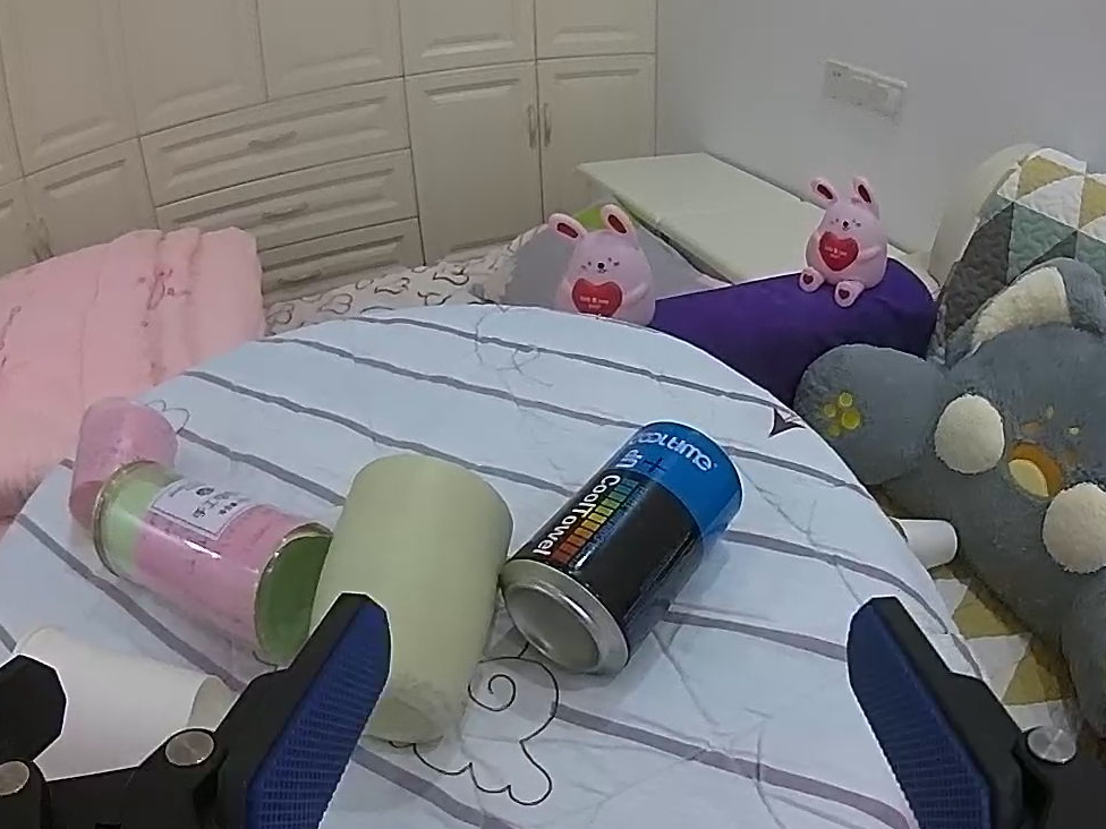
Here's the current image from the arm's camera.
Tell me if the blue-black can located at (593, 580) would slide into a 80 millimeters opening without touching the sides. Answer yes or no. Yes.
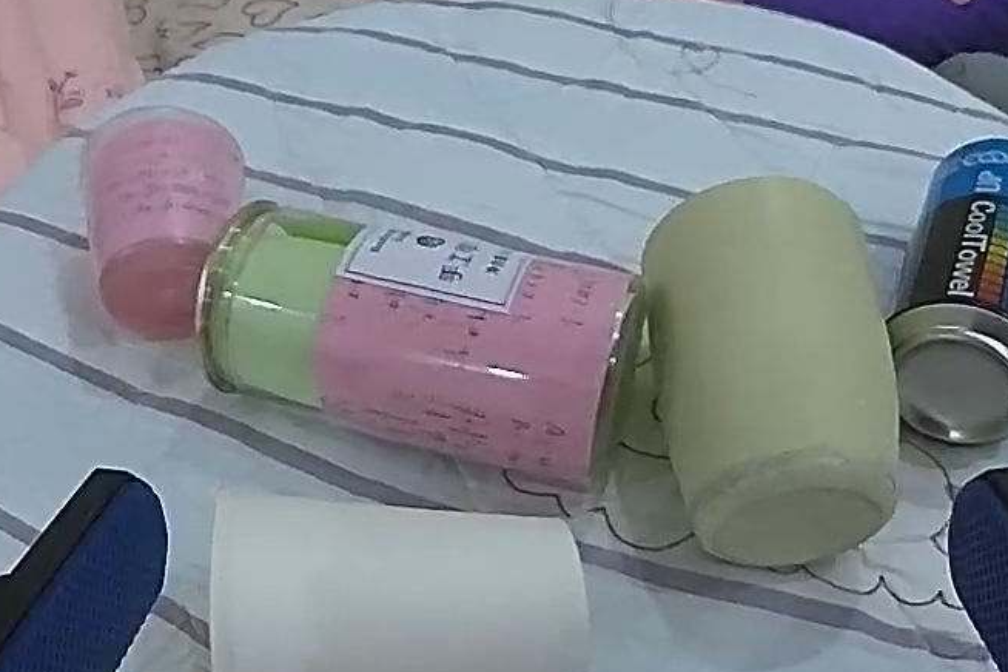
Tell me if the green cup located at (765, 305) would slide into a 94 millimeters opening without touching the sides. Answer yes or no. Yes.
